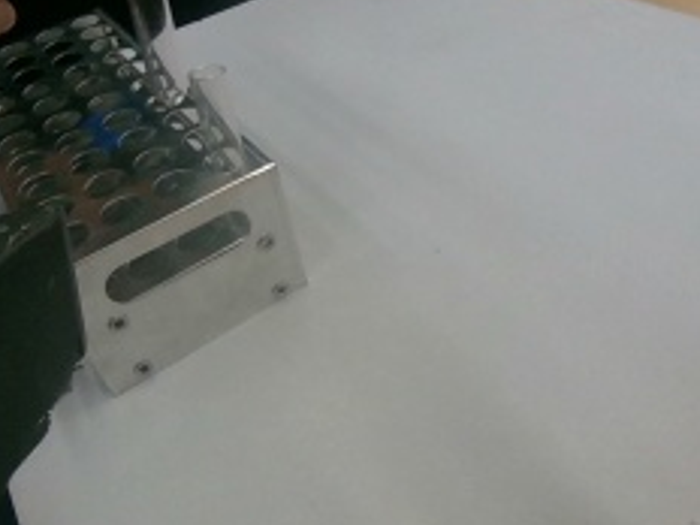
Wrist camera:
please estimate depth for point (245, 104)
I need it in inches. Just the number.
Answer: 17.8
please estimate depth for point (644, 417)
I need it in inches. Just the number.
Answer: 9.7
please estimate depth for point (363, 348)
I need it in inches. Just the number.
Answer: 11.3
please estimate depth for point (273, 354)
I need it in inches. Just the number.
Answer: 11.5
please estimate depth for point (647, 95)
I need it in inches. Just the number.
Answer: 15.5
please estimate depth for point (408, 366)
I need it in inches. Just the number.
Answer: 10.9
